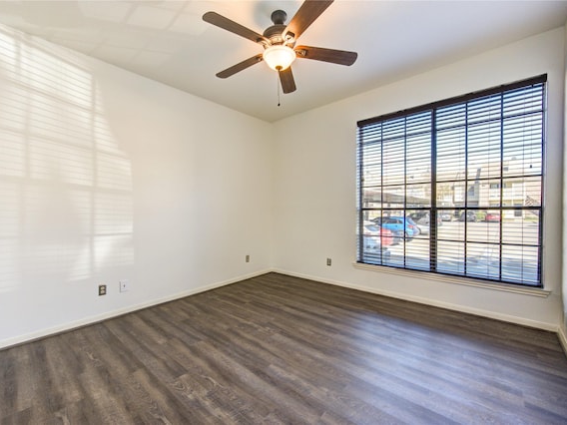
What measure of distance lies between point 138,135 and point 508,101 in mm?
4020

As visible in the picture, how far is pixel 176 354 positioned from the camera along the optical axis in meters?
2.11

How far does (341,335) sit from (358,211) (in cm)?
189

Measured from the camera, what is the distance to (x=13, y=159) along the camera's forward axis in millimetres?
2187

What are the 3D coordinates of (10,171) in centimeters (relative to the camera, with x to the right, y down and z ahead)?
(-240, -36, 217)

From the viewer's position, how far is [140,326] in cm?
260

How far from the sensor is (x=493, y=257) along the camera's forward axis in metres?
2.91

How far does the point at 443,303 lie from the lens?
3.16m

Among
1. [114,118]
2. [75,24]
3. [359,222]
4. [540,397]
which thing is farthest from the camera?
[359,222]

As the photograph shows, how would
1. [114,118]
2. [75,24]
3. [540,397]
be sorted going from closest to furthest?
[540,397] → [75,24] → [114,118]

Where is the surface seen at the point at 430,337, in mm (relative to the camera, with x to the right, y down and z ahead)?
(1330, 1141, 2465)

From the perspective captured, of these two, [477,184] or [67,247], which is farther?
[477,184]

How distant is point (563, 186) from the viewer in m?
2.48

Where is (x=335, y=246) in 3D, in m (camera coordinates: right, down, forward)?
(0.79, 0.53, 4.09)

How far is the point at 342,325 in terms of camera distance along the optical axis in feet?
8.82

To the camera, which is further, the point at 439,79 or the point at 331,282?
the point at 331,282

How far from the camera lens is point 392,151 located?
3566mm

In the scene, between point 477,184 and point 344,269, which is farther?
point 344,269

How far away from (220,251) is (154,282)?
1060mm

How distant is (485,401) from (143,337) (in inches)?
104

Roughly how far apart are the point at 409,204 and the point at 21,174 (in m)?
4.15

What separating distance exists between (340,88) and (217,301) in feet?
10.7

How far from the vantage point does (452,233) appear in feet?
10.3
